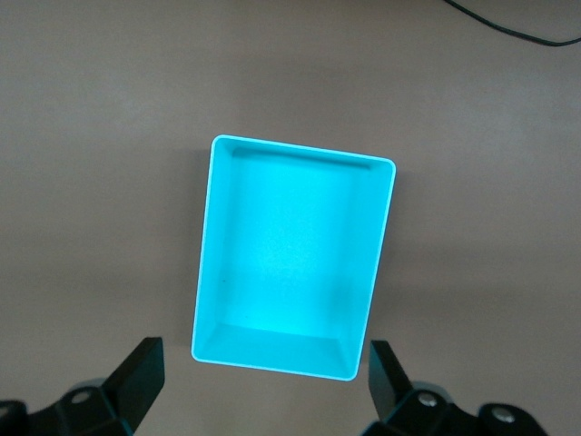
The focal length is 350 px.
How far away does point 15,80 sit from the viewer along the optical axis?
0.530 m

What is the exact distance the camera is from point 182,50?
52.2 cm

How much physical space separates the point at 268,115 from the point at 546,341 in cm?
59.4

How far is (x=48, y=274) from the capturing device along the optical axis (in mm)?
575

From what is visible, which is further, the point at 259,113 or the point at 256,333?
the point at 256,333

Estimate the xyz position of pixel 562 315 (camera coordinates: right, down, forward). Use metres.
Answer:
(0.450, 0.160, 0.580)

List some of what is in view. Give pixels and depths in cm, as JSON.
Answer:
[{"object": "bin", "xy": [294, 255], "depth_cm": 56.6}]

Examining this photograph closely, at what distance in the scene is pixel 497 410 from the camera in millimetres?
98

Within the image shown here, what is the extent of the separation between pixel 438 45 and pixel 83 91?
0.540 metres

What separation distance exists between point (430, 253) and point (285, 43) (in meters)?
0.397

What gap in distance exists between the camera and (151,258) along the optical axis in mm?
570

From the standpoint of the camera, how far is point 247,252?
56.5cm

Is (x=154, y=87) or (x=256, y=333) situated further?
(x=256, y=333)

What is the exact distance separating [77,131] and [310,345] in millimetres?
497

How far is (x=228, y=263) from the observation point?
22.39 inches

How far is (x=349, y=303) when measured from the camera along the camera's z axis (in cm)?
56.2

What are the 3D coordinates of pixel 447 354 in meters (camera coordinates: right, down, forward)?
(0.261, 0.229, 0.590)
